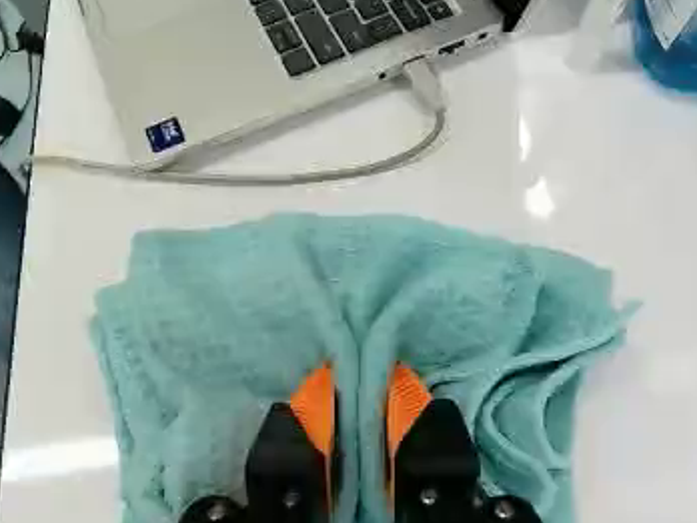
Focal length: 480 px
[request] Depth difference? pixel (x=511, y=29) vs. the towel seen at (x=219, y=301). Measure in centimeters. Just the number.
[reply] 7.9
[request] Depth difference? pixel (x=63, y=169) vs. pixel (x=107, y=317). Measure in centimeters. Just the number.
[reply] 5.7
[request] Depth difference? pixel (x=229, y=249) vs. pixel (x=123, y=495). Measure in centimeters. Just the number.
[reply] 4.4
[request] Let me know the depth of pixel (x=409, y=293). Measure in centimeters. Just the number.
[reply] 19.8
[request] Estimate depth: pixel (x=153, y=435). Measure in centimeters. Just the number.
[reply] 18.5
